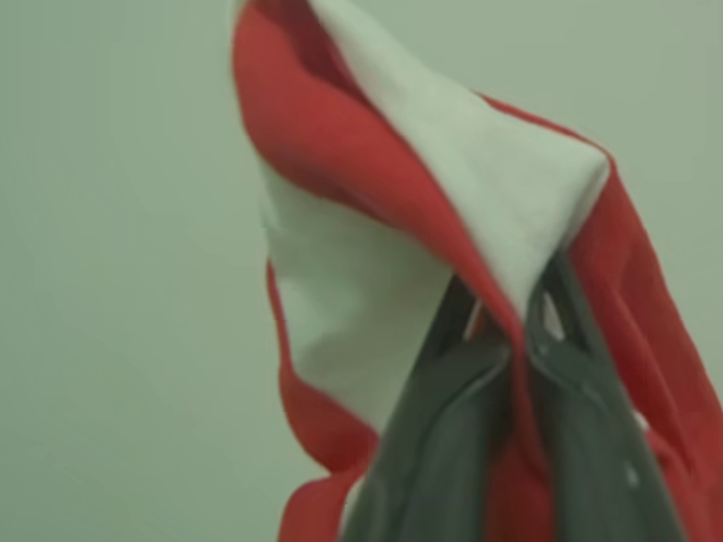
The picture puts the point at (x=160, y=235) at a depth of 0.486 m.
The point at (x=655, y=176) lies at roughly 0.511 m from the camera.
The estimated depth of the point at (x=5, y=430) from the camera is 0.491 m.
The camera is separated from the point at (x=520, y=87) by 0.493 m.
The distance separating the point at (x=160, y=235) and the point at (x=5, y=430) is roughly 0.154 m.
